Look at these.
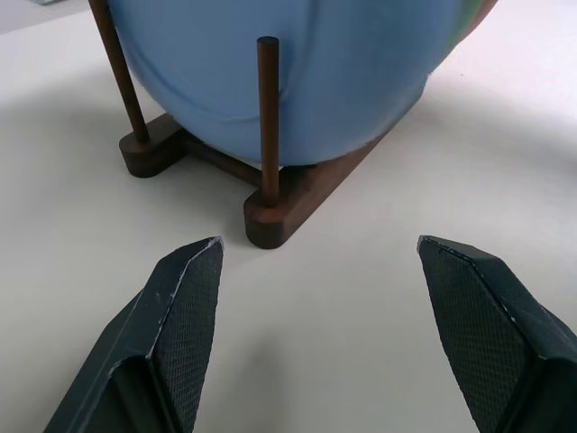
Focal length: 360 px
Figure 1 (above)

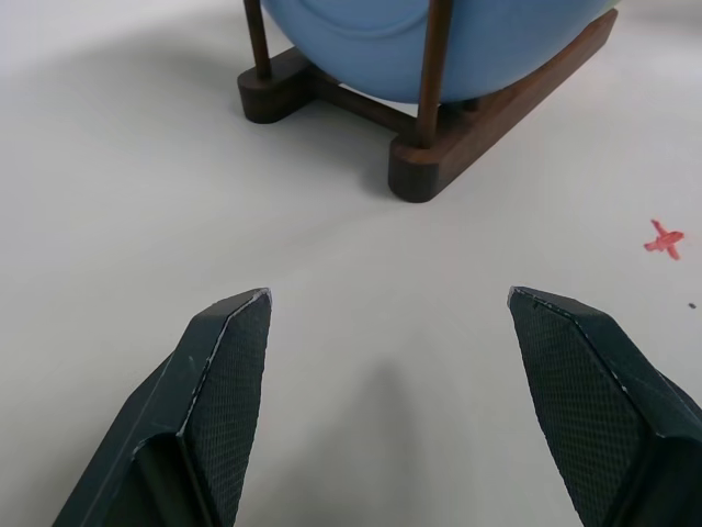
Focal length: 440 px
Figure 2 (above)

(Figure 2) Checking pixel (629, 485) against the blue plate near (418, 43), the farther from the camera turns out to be the blue plate near (418, 43).
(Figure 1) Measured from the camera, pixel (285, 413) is 0.12m away.
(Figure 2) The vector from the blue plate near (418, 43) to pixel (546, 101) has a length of 0.12m.
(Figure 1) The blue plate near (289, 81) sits 0.13m from the camera.
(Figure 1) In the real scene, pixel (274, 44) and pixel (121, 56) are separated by 0.10m, point to point.
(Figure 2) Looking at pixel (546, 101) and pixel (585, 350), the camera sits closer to pixel (585, 350).
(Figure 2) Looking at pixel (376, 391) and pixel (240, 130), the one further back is pixel (240, 130).
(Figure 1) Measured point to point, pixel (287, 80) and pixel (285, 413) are 0.12m apart.
